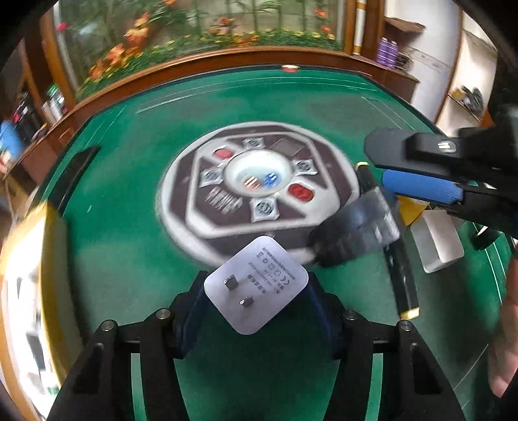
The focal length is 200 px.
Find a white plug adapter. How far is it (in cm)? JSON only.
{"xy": [256, 288], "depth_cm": 9.7}
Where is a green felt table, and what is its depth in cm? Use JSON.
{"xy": [123, 233], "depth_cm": 15.0}
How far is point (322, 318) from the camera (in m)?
0.077
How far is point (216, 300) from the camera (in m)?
0.094
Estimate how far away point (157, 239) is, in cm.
14.6
